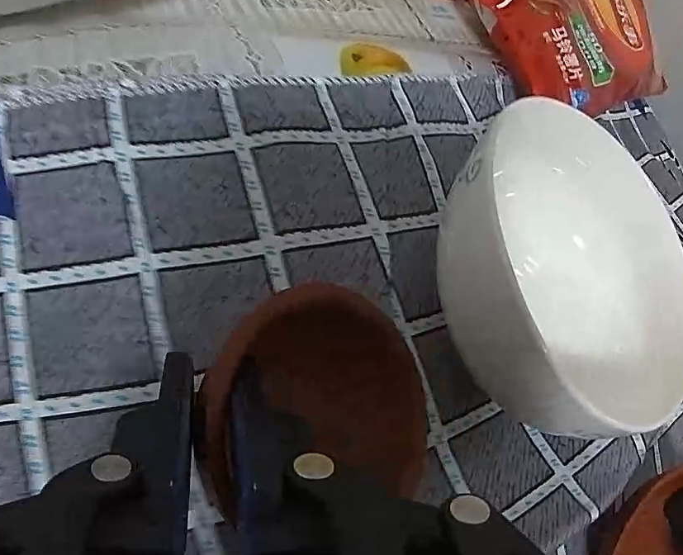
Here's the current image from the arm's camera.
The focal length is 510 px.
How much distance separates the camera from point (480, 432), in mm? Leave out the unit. 177
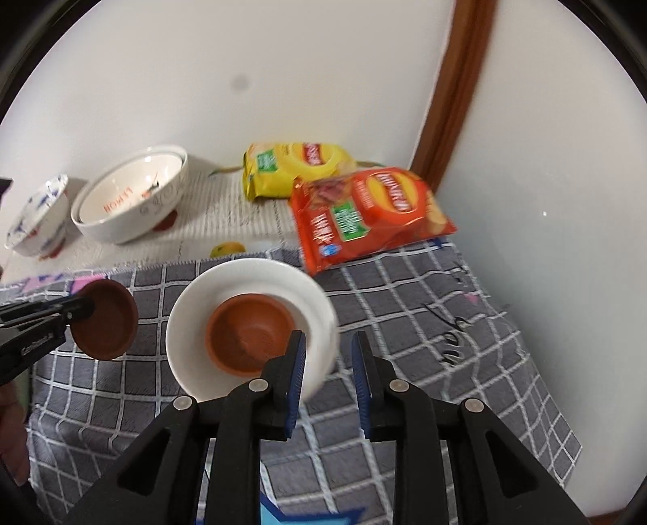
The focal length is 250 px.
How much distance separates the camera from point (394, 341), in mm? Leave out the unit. 223
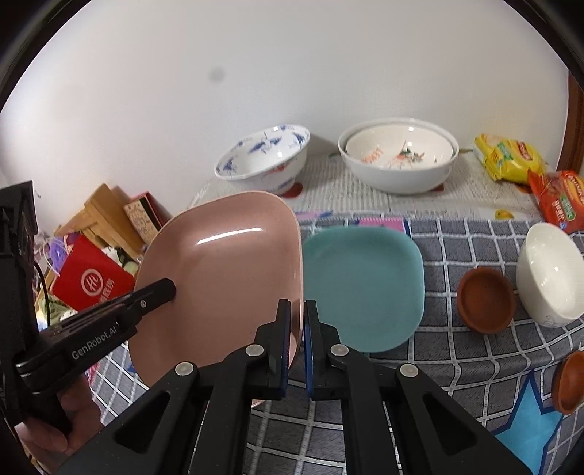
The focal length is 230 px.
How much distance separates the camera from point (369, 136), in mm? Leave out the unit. 360
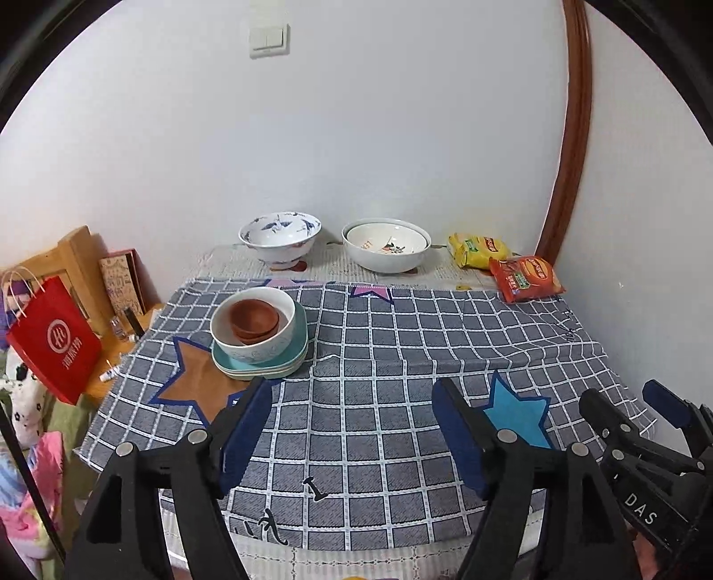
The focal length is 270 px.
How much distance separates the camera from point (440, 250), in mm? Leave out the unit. 681
